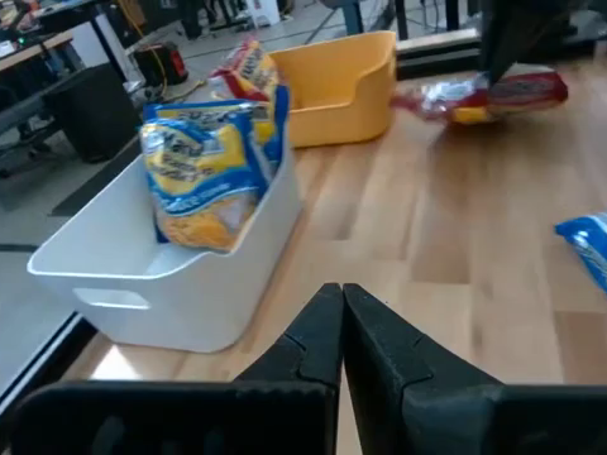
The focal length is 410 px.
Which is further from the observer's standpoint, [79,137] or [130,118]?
[130,118]

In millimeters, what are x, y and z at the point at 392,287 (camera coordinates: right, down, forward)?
(61, 41, 278)

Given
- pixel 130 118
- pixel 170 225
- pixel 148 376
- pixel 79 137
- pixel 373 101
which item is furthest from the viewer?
pixel 130 118

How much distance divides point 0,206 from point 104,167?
31.17 inches

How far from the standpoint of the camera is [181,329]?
0.838ft

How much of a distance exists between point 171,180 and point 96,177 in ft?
9.754

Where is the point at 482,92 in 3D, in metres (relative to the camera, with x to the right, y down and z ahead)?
(0.156, -0.118, 0.356)

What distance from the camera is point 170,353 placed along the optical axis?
28.4 centimetres

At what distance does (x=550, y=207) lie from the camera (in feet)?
0.969

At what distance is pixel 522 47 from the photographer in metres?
0.301

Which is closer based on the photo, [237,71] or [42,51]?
[237,71]

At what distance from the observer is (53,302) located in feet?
6.151

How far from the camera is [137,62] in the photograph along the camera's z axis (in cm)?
423.6

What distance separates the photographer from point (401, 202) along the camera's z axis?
1.147 ft

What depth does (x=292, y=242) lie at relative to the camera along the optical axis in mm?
347

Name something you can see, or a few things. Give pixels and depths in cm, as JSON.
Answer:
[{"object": "white bin", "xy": [178, 272], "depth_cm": 22.1}]

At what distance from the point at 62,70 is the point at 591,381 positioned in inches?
168.98

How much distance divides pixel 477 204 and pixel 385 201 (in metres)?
0.075
